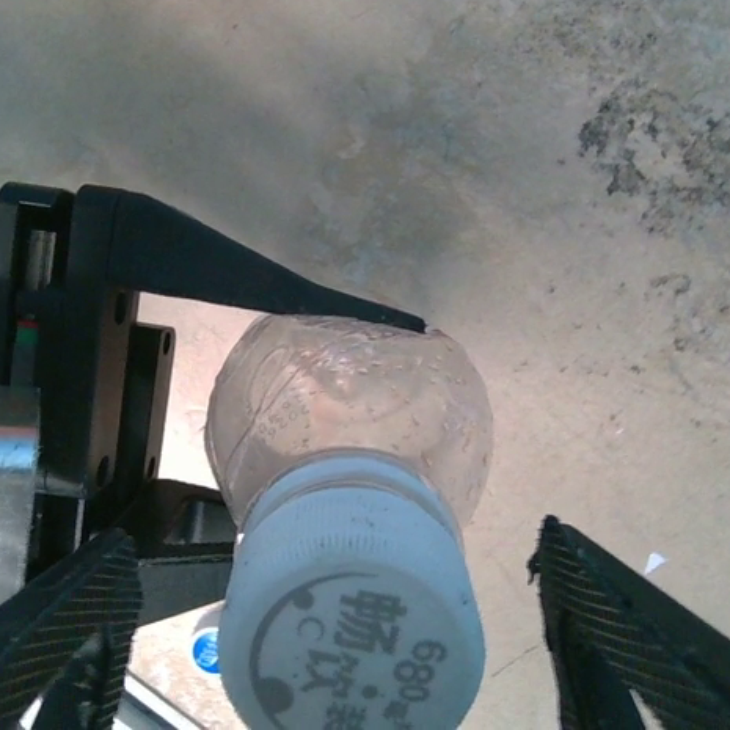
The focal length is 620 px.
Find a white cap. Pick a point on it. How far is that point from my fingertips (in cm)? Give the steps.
Where the fingertips would meet: pixel (336, 559), depth: about 9.6 cm
White cap: pixel (349, 628), depth: about 6.4 cm
Ahead = object depth - fingertip depth = 6.4 - 9.6 = -3.2 cm
Right of the fingertips: about 0.1 cm
Down from the fingertips: about -0.3 cm
Total distance = sqrt(ahead^2 + right^2 + down^2) = sqrt((-3.2)^2 + 0.1^2 + (-0.3)^2) = 3.2 cm
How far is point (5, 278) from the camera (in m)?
0.13
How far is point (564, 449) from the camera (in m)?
0.33
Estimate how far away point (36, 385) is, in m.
0.13
